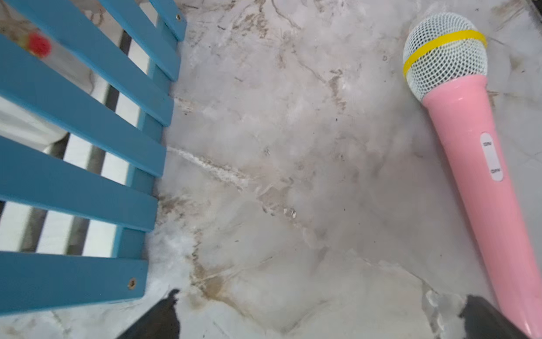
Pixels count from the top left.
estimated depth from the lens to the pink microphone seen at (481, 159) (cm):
14.5
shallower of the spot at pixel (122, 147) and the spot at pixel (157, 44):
spot at pixel (122, 147)
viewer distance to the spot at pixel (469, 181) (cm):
15.1
